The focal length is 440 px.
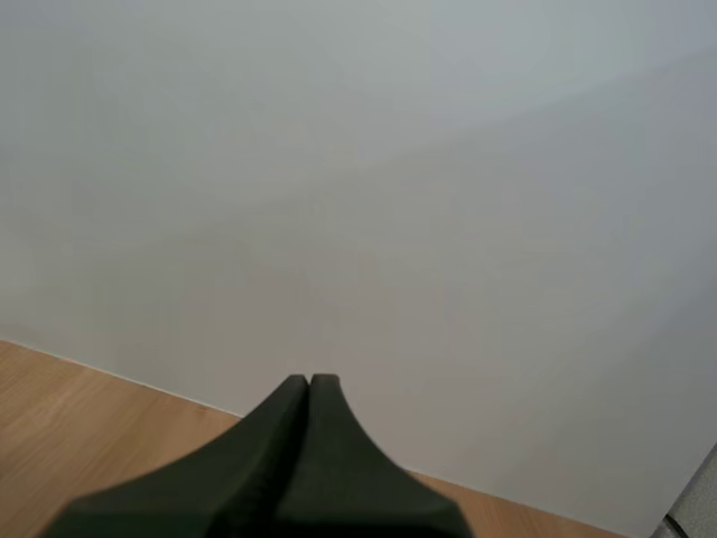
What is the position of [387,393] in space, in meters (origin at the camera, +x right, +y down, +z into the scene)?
(0.027, 0.127, 0.457)

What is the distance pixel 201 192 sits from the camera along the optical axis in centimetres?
40.0

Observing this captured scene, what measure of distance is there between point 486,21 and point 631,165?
174 millimetres

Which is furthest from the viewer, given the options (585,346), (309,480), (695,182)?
(585,346)

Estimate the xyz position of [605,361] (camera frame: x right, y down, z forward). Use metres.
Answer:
(0.244, 0.088, 0.431)

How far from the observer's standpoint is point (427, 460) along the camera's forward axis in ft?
1.58

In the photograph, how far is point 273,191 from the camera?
0.40 m

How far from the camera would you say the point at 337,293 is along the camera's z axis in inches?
16.70

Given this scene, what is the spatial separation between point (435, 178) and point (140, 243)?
288 mm

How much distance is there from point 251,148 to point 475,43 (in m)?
0.21

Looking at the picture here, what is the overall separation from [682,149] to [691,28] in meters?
0.09

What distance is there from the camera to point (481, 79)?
35.7cm

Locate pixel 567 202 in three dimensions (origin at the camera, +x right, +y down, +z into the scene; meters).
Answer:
(0.183, -0.063, 0.384)

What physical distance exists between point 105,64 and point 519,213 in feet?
1.26

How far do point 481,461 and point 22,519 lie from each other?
411mm

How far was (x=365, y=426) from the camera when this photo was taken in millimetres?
472

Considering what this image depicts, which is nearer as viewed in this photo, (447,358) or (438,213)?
(438,213)

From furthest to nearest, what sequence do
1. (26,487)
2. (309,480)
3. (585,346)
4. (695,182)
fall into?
(585,346) → (695,182) → (26,487) → (309,480)

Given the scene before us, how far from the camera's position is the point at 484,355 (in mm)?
436

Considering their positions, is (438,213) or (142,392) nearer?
(438,213)

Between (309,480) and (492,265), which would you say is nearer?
(309,480)

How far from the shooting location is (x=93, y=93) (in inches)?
14.85

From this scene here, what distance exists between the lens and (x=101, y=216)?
0.41 m
